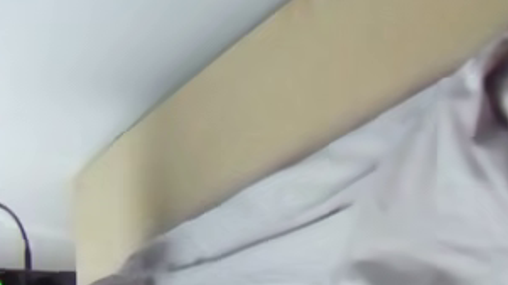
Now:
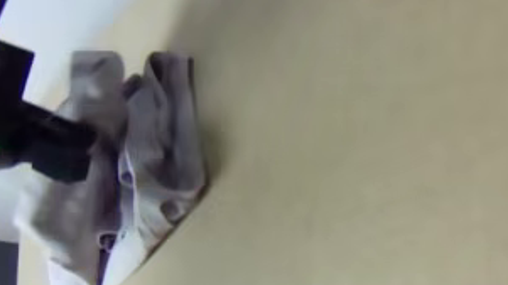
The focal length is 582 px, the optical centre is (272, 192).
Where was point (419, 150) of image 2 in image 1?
out of view
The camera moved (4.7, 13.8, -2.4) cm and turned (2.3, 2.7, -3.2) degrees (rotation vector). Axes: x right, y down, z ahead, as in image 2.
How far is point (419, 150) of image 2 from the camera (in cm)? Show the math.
Match in image 1: out of view, so can't triangulate
Depth by eye ≈ 33.4 cm
